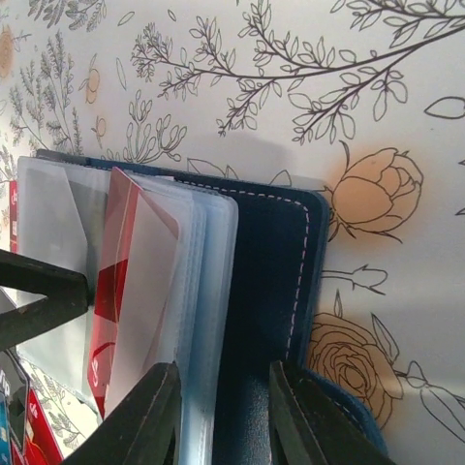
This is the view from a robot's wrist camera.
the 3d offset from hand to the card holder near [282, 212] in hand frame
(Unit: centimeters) Move the gripper 1.1 cm to the right, 3.5 cm up and 1.8 cm forward.
